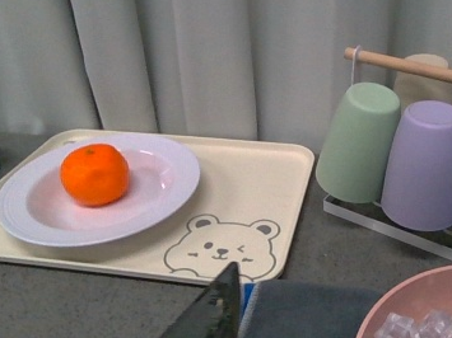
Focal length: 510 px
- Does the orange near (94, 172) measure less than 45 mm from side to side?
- No
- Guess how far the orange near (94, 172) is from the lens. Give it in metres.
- 0.573 m
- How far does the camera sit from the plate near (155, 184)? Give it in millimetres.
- 642 mm
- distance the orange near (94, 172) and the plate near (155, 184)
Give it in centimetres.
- 8.7 cm
